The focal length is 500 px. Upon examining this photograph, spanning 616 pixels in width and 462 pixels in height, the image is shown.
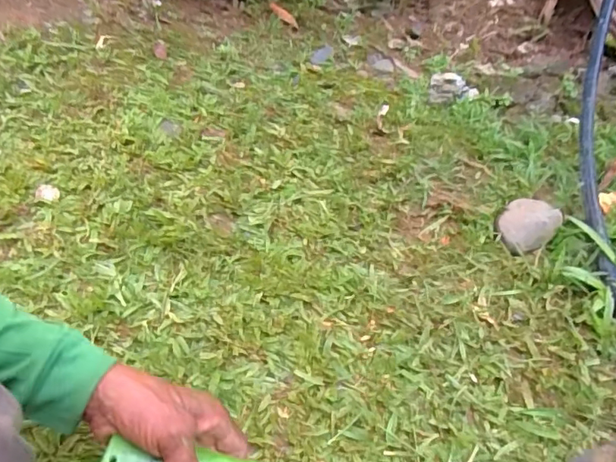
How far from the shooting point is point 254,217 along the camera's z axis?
2.369 ft

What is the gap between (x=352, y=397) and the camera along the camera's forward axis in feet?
1.77

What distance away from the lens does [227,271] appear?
25.61 inches

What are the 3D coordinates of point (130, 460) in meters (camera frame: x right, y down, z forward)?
(-0.134, 0.174, 0.364)

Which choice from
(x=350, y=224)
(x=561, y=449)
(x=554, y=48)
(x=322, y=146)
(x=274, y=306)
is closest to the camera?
(x=561, y=449)

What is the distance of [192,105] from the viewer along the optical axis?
34.81 inches

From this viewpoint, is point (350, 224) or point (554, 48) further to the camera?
point (554, 48)

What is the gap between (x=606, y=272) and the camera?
64.1 centimetres

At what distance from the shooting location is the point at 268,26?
110.7 centimetres

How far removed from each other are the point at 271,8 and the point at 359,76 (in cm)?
27.6

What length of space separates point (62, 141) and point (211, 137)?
231mm

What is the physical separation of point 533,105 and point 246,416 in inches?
30.29

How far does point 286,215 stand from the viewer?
28.77 inches

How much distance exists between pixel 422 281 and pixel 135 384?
1.347ft

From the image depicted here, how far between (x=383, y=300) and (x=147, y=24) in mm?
774

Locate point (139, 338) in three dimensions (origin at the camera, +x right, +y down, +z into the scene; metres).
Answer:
(-0.196, 0.126, 0.569)

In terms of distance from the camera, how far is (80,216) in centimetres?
68.7

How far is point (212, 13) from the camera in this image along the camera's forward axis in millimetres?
1125

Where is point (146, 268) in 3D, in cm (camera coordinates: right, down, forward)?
(-21.0, 5.0, 64.1)

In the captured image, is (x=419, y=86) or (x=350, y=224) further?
(x=419, y=86)

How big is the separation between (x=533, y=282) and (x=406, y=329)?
0.18 meters

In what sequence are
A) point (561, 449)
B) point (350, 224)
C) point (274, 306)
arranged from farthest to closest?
point (350, 224) → point (274, 306) → point (561, 449)

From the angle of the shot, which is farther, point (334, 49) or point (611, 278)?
point (334, 49)
